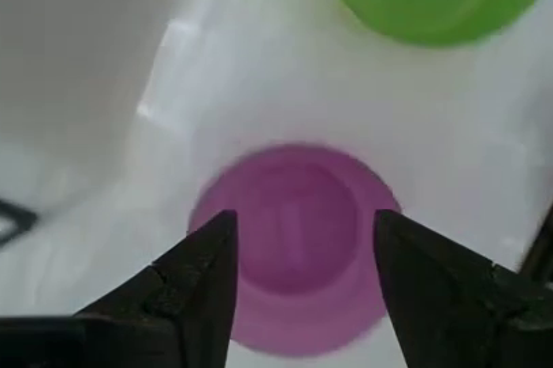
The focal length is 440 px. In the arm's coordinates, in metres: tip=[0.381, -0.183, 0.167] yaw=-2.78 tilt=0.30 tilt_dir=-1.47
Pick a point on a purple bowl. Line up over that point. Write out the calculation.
Purple bowl: pixel (295, 243)
Where the gripper would land: (262, 167)
Error right in the picture: about 0.019 m
Error up in the picture: about -0.047 m
Picture right, in the arm's axes = (cos(yaw), sin(yaw)) = (cos(-2.78), sin(-2.78)) = (-0.935, -0.354)
Picture up, in the arm's axes = (-sin(yaw), cos(yaw)) = (0.354, -0.935)
Move = error right * picture right + error up * picture up = 0.019 * (-0.935, -0.354) + (-0.047) * (0.354, -0.935) = (-0.034, 0.037) m
Target = tip + move = (0.381, -0.183) + (-0.034, 0.037) = (0.347, -0.146) m
Distance to move = sqrt((-0.034)^2 + 0.037^2) = 0.050 m
Already lined up (within 0.02 m)? 0.050 >= 0.02, so no
